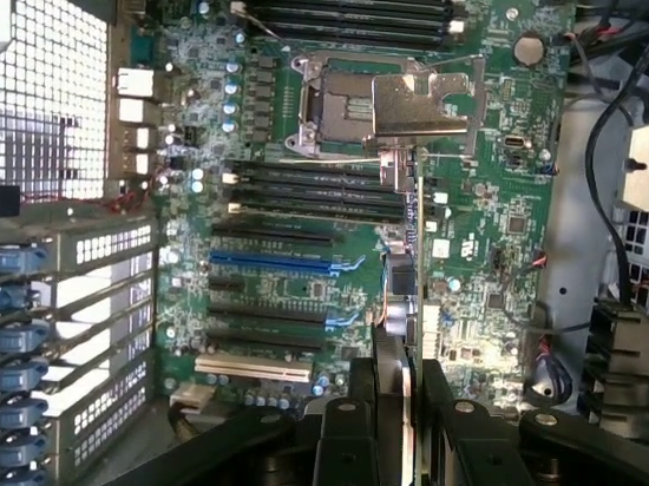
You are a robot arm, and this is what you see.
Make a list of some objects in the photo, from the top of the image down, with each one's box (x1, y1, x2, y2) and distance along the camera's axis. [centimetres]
black RAM slot: [258, 11, 444, 41], 31.9 cm
black RAM slot: [264, 21, 442, 50], 32.0 cm
black RAM slot: [212, 223, 335, 247], 33.6 cm
blue PCIe slot: [209, 250, 365, 277], 33.8 cm
black RAM slot: [208, 276, 245, 293], 34.2 cm
black RAM slot: [208, 303, 326, 327], 34.2 cm
black RAM slot: [205, 328, 324, 353], 34.5 cm

